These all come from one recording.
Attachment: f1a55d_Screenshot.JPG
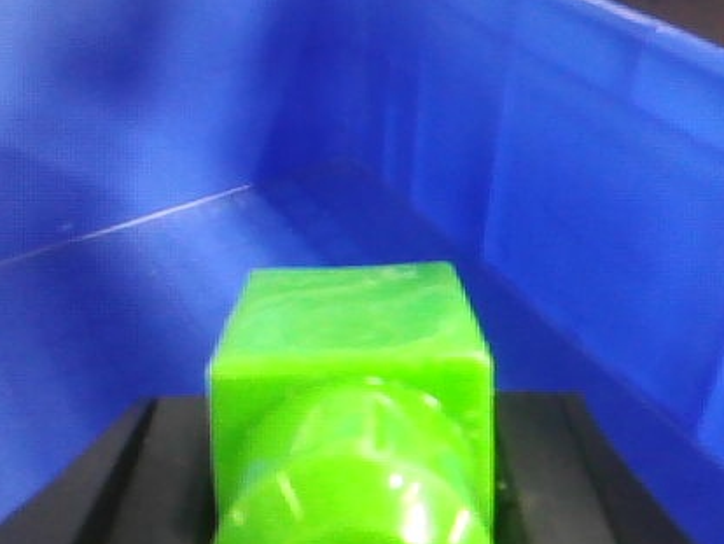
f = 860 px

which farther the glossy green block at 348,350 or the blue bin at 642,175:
The blue bin
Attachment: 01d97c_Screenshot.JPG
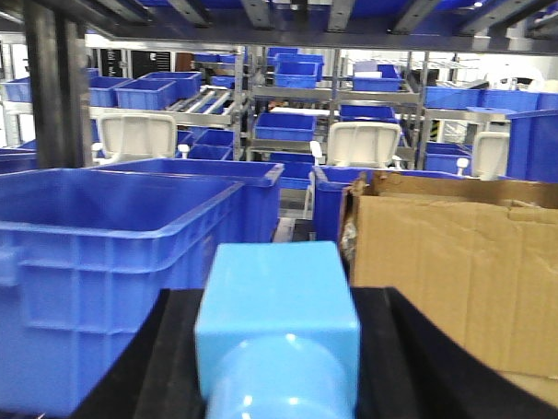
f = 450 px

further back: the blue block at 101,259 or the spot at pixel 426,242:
The spot at pixel 426,242
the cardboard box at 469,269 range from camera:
387mm
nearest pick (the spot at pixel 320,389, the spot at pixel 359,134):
The spot at pixel 320,389
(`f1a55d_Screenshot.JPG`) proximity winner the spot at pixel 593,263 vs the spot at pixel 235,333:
The spot at pixel 235,333
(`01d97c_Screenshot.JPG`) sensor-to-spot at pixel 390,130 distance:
2330mm
